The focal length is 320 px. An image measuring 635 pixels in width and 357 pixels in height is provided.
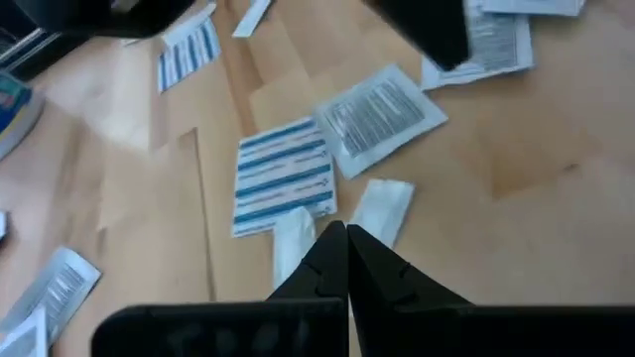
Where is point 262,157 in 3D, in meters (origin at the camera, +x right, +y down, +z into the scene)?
(-0.033, -0.014, 0.185)

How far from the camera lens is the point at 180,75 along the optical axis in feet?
0.870

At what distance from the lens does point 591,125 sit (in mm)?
123

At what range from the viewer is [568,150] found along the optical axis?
12.2 cm

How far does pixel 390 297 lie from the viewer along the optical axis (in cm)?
6.2

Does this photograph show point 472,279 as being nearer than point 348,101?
Yes

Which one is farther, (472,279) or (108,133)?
(108,133)

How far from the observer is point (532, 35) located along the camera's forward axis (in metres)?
0.151

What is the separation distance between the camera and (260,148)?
0.618ft

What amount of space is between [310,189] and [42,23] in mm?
112

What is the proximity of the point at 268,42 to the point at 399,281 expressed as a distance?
217 millimetres

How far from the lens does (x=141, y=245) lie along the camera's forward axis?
0.191 m

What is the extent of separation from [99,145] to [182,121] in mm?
91

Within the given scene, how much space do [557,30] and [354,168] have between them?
0.113m

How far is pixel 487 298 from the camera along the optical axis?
11.0cm

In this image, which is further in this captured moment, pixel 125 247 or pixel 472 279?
pixel 125 247

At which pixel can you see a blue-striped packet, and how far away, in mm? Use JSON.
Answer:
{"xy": [283, 178], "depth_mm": 171}

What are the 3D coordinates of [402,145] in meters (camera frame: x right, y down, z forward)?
(0.039, -0.017, 0.151)
